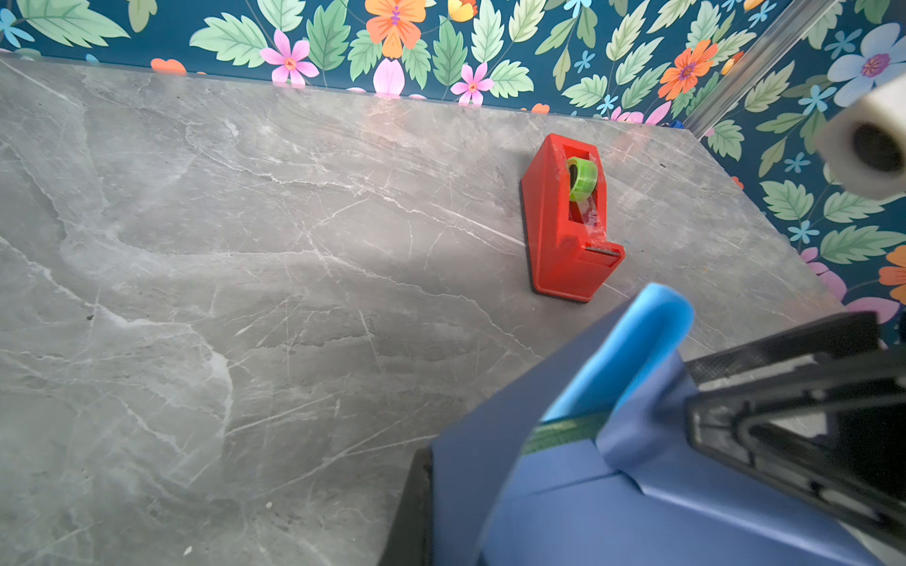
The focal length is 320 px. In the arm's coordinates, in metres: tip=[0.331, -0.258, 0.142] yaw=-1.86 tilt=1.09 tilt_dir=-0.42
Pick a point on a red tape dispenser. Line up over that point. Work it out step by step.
Red tape dispenser: at (574, 258)
Spot straight below the gripper: (380, 497)
Offset right in the image ≈ 0.142 m
Offset up in the image ≈ 0.158 m
Image right, in the arm's axes = (cos(yaw), sin(yaw)) = (cos(-1.86), sin(-1.86)) = (-0.285, -0.958)
Image up, in the arm's axes = (-sin(yaw), cos(yaw)) = (0.958, -0.285)
Move = offset right × image right + offset up × image up = 0.142 × (-0.285, -0.958) + 0.158 × (0.958, -0.285) = (0.111, -0.181) m
Goal = tip + move = (0.331, -0.258) + (0.111, -0.181) = (0.442, -0.439) m
Length of the move = √(0.111² + (-0.181)²) = 0.212 m
Lined up before moving (within 0.02 m)? 0.212 ≥ 0.02, so no
